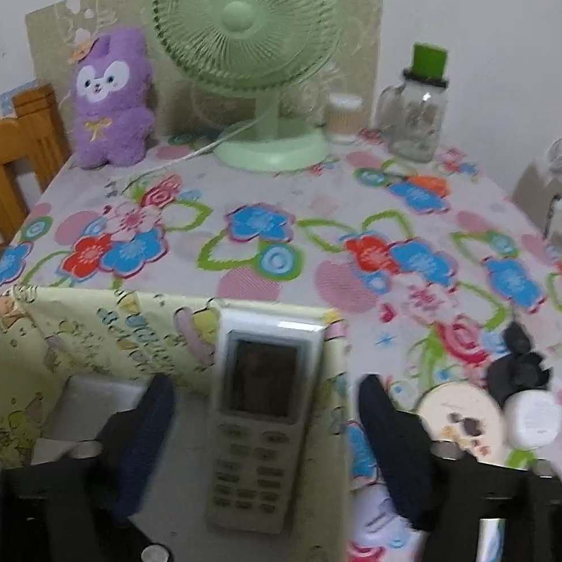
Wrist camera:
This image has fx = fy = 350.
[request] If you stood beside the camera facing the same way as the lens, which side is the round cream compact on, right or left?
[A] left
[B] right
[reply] B
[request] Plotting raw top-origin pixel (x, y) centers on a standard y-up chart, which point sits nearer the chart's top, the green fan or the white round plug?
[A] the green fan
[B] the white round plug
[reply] B
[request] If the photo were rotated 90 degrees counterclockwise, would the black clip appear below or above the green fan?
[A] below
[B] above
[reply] B
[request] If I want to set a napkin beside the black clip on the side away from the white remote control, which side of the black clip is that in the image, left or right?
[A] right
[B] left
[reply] A
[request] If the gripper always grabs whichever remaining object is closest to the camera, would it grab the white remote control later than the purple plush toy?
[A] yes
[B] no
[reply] B
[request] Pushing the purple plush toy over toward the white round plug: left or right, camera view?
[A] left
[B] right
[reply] B
